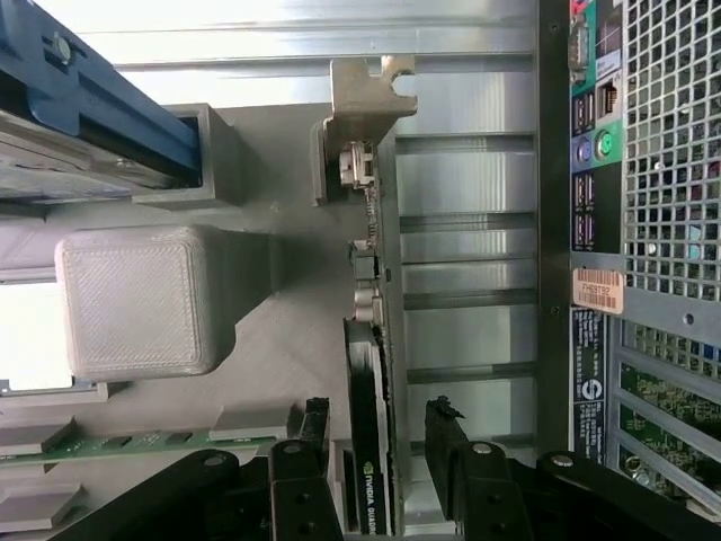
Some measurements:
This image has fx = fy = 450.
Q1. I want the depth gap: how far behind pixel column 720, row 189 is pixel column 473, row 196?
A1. 97 millimeters

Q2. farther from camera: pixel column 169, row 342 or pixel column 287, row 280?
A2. Pixel column 287, row 280

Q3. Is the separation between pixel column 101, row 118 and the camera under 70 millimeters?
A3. No

